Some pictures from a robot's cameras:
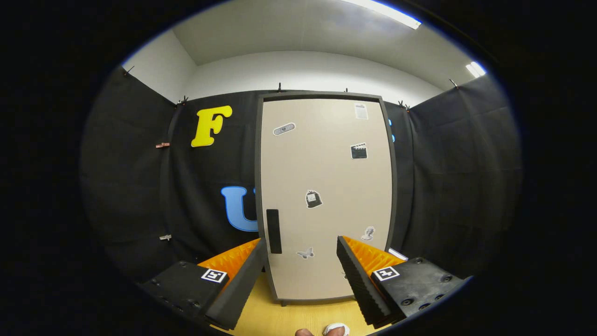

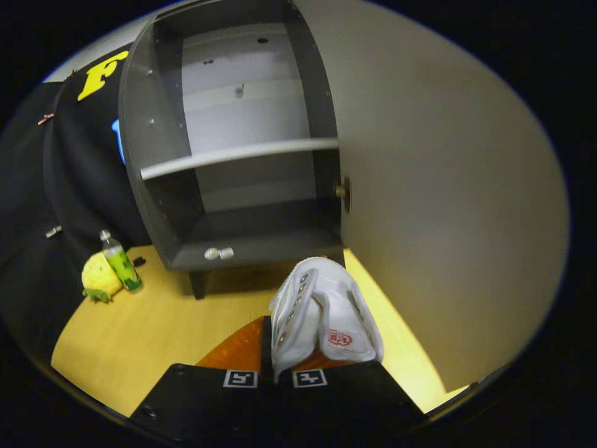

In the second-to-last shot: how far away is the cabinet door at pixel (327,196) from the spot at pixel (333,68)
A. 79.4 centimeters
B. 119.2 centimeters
B.
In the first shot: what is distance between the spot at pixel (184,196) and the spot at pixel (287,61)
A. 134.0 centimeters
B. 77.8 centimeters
A.
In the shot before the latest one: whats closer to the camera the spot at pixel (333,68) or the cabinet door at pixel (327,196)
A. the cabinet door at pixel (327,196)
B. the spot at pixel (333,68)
A.
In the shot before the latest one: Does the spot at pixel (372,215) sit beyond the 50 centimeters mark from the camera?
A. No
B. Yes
A.
